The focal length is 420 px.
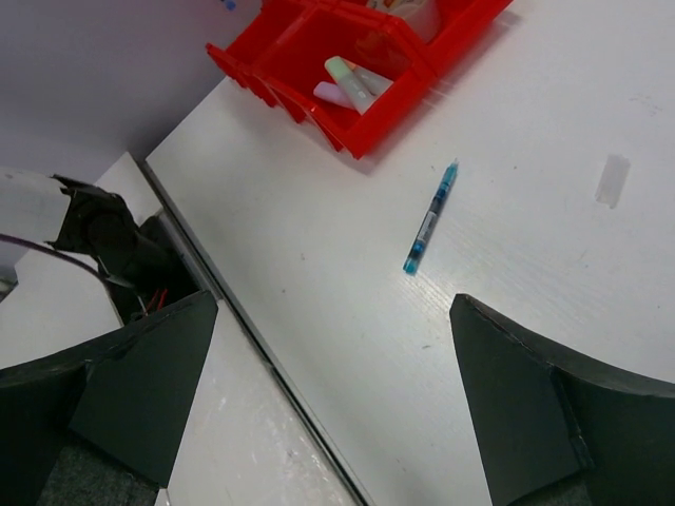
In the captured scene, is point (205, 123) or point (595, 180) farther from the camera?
point (205, 123)

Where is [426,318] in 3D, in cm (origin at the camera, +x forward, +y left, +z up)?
(34.6, -6.7, -5.7)

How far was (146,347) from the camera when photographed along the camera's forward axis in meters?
0.101

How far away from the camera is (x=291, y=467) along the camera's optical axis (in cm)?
33.4

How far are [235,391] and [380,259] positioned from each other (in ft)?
0.605

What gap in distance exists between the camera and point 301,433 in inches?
13.51

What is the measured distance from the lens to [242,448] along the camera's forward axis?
361 millimetres

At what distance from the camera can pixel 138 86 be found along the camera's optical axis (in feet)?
2.114

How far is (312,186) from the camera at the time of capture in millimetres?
473

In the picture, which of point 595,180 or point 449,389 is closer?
point 449,389

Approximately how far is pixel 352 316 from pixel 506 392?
283 mm

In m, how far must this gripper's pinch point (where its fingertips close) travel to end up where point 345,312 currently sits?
0.237

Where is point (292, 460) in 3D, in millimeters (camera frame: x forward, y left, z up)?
(337, 44, -172)

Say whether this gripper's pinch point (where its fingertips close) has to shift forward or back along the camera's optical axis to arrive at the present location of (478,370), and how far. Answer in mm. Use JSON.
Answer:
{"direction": "back", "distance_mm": 31}

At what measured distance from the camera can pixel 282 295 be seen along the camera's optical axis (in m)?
0.423

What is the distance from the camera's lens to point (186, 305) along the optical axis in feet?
0.418

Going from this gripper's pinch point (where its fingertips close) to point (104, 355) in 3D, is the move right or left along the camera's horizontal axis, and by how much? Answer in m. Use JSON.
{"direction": "left", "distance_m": 0.046}

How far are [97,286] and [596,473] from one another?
63.2 cm

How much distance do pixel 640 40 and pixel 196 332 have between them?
451 millimetres

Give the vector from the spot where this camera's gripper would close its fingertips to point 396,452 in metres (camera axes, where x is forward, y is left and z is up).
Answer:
(0.161, -0.043, -0.134)

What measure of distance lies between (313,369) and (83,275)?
1.380ft

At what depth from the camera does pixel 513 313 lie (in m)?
0.317

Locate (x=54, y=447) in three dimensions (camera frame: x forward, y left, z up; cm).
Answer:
(7.0, 5.0, -3.4)

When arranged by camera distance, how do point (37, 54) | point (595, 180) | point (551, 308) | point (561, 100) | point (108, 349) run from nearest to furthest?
point (108, 349), point (551, 308), point (595, 180), point (561, 100), point (37, 54)

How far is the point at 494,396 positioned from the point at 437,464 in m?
0.223

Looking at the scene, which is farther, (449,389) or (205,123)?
(205,123)

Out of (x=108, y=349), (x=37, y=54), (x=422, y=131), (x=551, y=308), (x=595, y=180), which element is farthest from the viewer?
(x=37, y=54)
